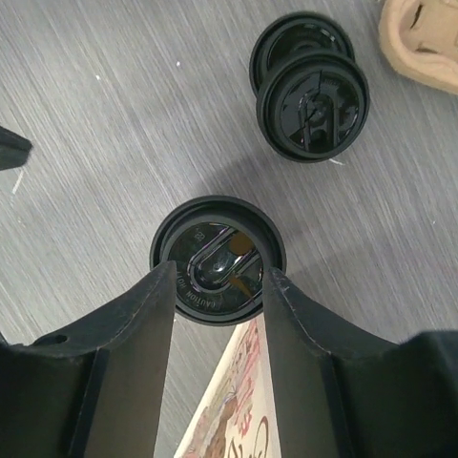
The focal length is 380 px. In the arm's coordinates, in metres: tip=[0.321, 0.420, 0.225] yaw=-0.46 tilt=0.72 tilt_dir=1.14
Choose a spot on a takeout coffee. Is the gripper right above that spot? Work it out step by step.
Takeout coffee: at (218, 243)
Going straight down, the gripper lands at: (224, 237)
Error right in the picture ≈ -0.003 m
Error up in the picture ≈ -0.004 m
Picture right, in the arm's axes = (cos(yaw), sin(yaw)) = (cos(-0.46), sin(-0.46)) = (0.896, -0.444)
Picture up, in the arm's axes = (-sin(yaw), cos(yaw)) = (0.444, 0.896)
Move = error right * picture right + error up * picture up = -0.003 * (0.896, -0.444) + (-0.004) * (0.444, 0.896) = (-0.004, -0.002) m
New position = tip + move = (0.321, 0.420) + (-0.004, -0.002) = (0.317, 0.418) m
Distance to move = sqrt((-0.004)^2 + (-0.002)^2) = 0.004 m
Lined up (within 0.02 m)? 0.004 < 0.02, so yes
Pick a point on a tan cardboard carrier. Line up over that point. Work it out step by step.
Tan cardboard carrier: at (452, 43)
Going straight down, the gripper lands at: (224, 237)
Error right in the picture ≈ 0.182 m
Error up in the picture ≈ 0.145 m
Picture right, in the arm's axes = (cos(yaw), sin(yaw)) = (cos(-0.46), sin(-0.46)) = (0.896, -0.444)
Picture up, in the arm's axes = (-sin(yaw), cos(yaw)) = (0.444, 0.896)
Move = error right * picture right + error up * picture up = 0.182 * (0.896, -0.444) + 0.145 * (0.444, 0.896) = (0.227, 0.049) m
New position = tip + move = (0.321, 0.420) + (0.227, 0.049) = (0.548, 0.469) m
Distance to move = sqrt(0.227^2 + 0.049^2) = 0.232 m
Lined up before moving (within 0.02 m)? 0.232 >= 0.02, so no
